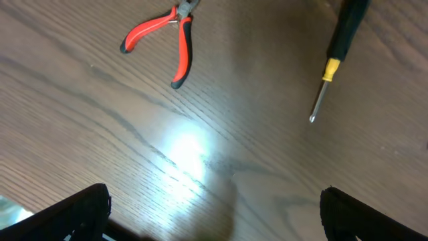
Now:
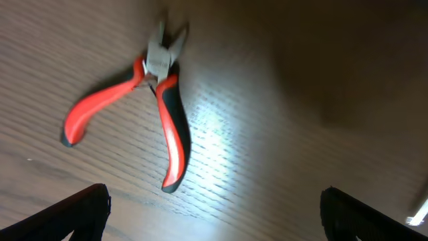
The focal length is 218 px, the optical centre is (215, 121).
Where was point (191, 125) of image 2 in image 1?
[194, 50]
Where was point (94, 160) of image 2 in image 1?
[132, 68]
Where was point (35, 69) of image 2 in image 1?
[117, 9]
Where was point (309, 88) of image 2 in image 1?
[256, 34]
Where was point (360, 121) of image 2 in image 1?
[282, 55]
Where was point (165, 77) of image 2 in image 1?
[186, 16]
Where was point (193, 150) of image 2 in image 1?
[192, 66]
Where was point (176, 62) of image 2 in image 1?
[192, 13]
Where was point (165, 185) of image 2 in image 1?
[173, 81]
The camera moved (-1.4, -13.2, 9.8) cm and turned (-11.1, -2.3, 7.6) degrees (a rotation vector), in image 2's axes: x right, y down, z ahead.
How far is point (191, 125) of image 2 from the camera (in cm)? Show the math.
In image 1: (194, 50)
Lens distortion: small
With the camera's turn undone = (194, 50) rotated by (11.1, 2.3, -7.6) degrees = (188, 3)
Shift in y = 3 - 125 = -122 px
Pixels from centre = 3 - 121 = -118 px
Depth = (focal length * move down - pixels from centre * move ahead) / shift = (218 * (-13.2) - (-118) * 9.8) / (-122) = (-2877.6 - (-1156.4)) / (-122) = -1721.2 / (-122) = 14.1 cm
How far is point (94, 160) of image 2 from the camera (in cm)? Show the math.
In image 1: (132, 68)
Lens distortion: small
With the camera's turn undone = (132, 68) rotated by (11.1, 2.3, -7.6) degrees = (128, 34)
Shift in y = 34 - 160 = -126 px
Pixels from centre = 34 - 121 = -87 px
Depth = (focal length * move down - pixels from centre * move ahead) / shift = (218 * (-13.2) - (-87) * 9.8) / (-126) = (-2877.6 - (-852.6)) / (-126) = -2025 / (-126) = 16.1 cm
